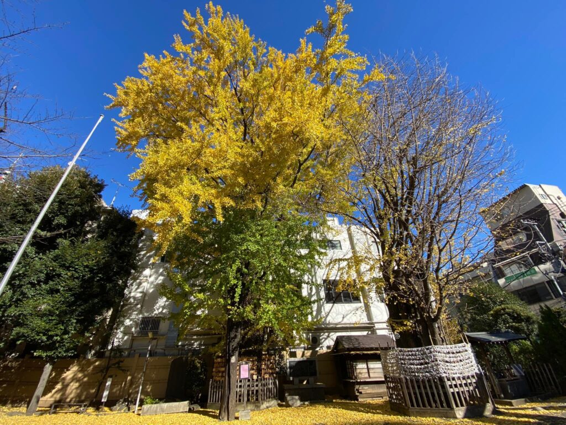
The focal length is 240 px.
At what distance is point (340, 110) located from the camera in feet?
29.5

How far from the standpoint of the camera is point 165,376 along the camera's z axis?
1141 centimetres

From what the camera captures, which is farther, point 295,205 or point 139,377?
point 139,377

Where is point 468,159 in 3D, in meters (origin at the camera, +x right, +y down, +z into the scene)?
(4.81, -1.38, 6.24)

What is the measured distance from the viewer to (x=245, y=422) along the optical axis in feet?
22.3

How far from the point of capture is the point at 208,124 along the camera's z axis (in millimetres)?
10312

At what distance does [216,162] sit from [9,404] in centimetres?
1373

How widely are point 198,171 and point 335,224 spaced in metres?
11.5

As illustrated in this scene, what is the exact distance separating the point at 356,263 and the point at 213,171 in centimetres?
583

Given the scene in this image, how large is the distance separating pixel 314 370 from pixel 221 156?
1152 centimetres

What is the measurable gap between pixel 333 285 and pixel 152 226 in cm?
1140

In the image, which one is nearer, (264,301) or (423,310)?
(423,310)

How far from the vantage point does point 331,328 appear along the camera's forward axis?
1360 centimetres

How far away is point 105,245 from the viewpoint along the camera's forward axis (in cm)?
1216

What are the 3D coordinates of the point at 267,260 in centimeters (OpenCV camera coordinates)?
(-50, 159, 798)

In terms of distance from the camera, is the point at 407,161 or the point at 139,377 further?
the point at 139,377

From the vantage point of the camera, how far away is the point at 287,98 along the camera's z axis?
8.18m

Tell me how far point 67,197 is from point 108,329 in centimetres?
741

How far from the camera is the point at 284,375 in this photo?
1176cm

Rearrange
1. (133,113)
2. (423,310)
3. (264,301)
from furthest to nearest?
(133,113) > (264,301) > (423,310)

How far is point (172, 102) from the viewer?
10.2 metres

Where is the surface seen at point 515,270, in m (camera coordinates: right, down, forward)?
(22.58, 5.67, 23.36)

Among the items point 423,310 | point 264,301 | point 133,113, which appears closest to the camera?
point 423,310
